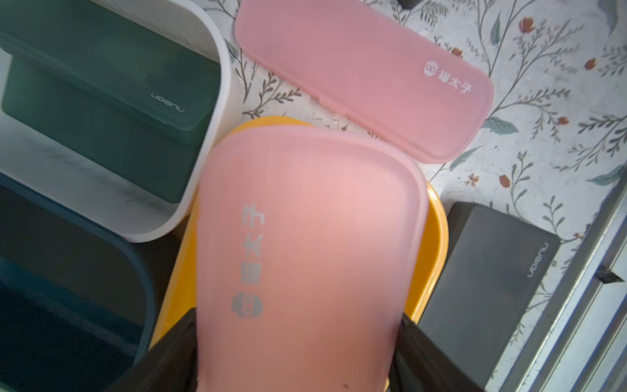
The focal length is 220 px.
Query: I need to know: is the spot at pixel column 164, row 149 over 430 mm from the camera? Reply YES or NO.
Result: NO
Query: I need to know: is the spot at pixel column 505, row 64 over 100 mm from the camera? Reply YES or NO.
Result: YES
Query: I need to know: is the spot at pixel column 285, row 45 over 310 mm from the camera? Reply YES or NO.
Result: NO
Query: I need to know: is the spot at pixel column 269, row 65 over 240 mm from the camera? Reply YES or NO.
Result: NO
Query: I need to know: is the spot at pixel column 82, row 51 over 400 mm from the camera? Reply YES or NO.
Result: NO
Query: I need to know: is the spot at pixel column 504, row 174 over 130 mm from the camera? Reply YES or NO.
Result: YES
